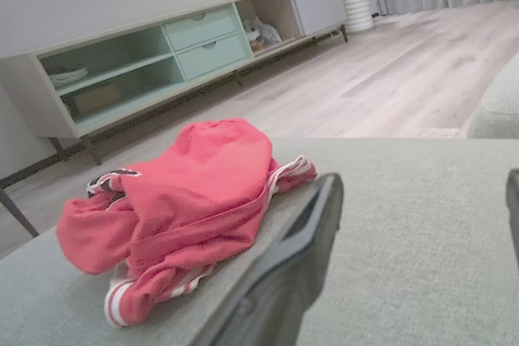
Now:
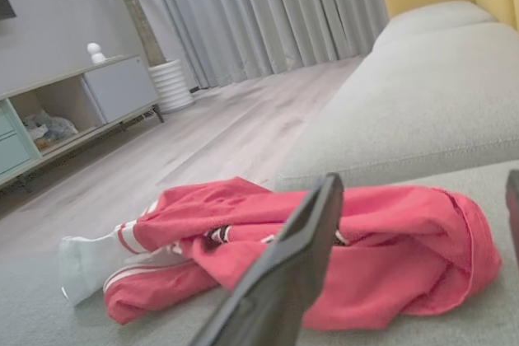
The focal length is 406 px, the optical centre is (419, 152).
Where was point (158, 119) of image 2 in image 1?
[343, 39]
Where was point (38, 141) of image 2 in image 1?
[252, 43]
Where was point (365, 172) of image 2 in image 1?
out of view
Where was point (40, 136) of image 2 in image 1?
[254, 39]
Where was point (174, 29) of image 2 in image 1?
out of view
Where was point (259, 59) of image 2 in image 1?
out of view
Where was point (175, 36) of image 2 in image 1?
out of view
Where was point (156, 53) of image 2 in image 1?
out of view
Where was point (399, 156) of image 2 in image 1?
out of view
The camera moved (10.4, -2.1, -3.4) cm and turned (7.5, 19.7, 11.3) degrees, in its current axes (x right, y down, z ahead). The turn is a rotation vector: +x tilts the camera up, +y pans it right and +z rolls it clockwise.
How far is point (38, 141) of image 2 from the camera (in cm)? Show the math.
Same point in image 1: (252, 43)
Lens distortion: too large to triangulate
Depth ~ 208.5 cm
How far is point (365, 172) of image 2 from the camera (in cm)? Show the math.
Same point in image 1: out of view, so can't triangulate
Depth ~ 61.1 cm
